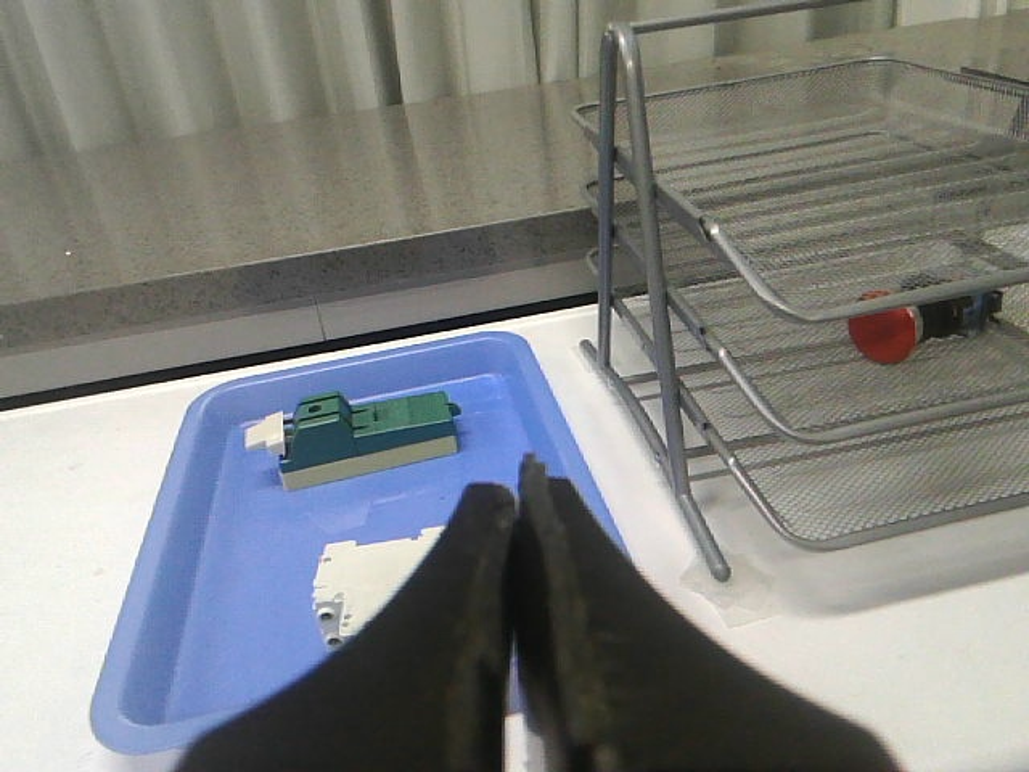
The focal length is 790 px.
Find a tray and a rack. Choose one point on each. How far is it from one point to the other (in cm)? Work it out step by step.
Tray: at (216, 628), depth ≈ 44.0 cm
Rack: at (777, 208), depth ≈ 48.8 cm
Offset across the image ≈ 40.7 cm
Depth offset = 48.8 − 44.0 = 4.8 cm
Straight-line distance = √(offset across the image² + depth offset²) = √(40.7² + 4.8²) = 41.0 cm
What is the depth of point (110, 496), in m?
0.569
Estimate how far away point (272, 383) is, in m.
0.625
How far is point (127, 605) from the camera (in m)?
0.428
